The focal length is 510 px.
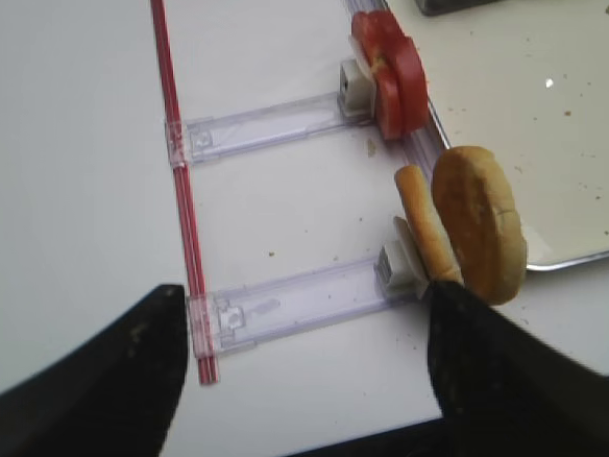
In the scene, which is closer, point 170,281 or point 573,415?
point 573,415

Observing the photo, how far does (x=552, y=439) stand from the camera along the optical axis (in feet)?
0.218

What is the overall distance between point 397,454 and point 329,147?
8.02 inches

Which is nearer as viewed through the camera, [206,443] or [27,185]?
[206,443]

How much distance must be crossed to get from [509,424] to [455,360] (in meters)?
0.023

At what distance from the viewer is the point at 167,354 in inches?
4.19

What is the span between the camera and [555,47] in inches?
15.52

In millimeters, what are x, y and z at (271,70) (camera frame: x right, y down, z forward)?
(-26, -127, 405)

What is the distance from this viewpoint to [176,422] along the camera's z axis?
0.304 m

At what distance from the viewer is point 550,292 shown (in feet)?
1.052

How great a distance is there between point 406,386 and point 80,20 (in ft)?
1.306

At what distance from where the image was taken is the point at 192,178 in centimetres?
36.9

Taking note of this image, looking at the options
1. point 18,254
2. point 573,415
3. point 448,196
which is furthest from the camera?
point 18,254

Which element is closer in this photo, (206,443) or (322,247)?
(206,443)

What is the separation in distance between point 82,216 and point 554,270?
31.7 centimetres

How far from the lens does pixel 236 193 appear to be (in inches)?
14.25

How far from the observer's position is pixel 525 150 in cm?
35.9

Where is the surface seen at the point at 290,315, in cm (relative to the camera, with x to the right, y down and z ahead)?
(-0.9, 5.4, 32.4)

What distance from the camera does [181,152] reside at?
1.239 ft

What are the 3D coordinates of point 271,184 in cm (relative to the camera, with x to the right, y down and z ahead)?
(-2.3, -3.2, 36.3)

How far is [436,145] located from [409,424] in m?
0.182

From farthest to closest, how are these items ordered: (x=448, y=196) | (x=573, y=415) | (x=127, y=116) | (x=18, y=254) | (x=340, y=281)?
(x=127, y=116)
(x=18, y=254)
(x=340, y=281)
(x=448, y=196)
(x=573, y=415)

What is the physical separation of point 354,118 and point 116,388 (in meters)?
0.324
